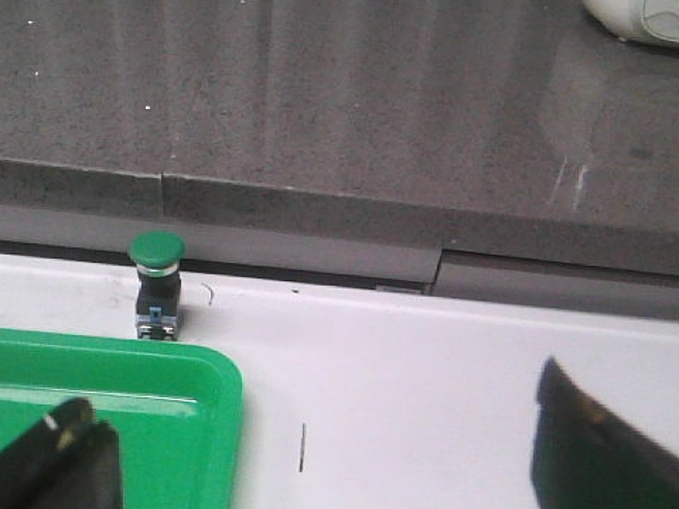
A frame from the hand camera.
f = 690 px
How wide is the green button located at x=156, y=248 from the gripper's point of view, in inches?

From the image, the width of the green button located at x=156, y=248 is estimated at 1.4 inches.

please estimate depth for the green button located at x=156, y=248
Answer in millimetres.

The green button located at x=156, y=248 appears at a camera distance of 482 millimetres.

